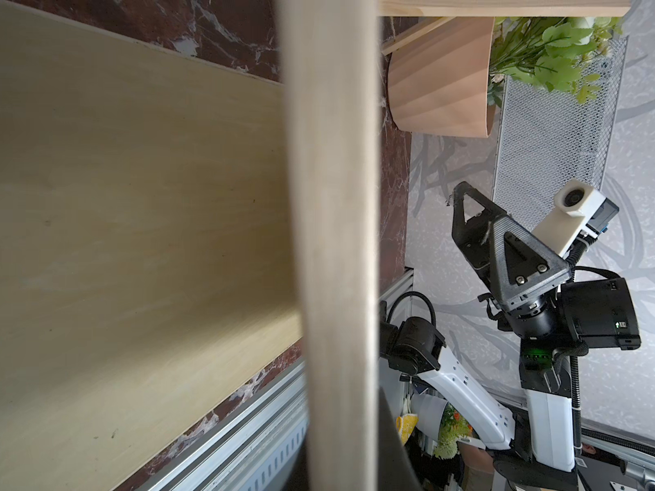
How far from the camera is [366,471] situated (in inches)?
2.24

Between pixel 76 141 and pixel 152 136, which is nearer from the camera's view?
pixel 76 141

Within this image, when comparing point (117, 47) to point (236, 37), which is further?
point (236, 37)

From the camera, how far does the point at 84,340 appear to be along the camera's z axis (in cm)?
20.2

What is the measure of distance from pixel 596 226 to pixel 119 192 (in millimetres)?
434

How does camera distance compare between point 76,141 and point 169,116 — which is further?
point 169,116

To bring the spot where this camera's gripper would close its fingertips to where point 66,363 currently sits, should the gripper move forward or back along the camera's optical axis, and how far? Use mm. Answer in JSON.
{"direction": "forward", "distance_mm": 100}

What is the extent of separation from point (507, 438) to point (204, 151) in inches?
24.00

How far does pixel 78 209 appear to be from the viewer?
0.623 feet

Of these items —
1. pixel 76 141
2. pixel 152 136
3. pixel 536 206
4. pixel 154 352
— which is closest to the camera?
pixel 76 141

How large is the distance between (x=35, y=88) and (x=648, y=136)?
0.86 meters

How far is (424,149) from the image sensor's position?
73.0cm

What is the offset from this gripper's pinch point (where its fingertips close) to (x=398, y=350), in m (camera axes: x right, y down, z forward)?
(0.119, 0.124, 0.383)

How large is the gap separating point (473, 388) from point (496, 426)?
6.7 cm

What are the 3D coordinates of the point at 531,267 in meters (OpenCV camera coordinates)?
(0.194, 0.020, 0.245)

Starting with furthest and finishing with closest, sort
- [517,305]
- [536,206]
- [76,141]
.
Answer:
[536,206], [517,305], [76,141]

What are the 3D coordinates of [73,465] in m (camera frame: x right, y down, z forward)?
(-0.174, 0.142, 0.207)

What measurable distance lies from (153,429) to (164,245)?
14.7 cm

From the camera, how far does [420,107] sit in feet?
1.64

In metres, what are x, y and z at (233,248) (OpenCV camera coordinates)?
(-0.094, 0.003, 0.289)

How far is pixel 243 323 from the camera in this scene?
0.31 meters

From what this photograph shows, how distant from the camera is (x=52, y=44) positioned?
6.82 inches

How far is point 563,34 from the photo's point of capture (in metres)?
0.36

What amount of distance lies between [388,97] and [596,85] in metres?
0.34

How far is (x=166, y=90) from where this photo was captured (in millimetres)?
223

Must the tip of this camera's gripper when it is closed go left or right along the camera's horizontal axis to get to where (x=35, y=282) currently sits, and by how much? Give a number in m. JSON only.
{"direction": "left", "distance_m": 0.180}

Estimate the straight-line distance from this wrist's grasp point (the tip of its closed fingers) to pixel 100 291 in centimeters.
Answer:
19.8
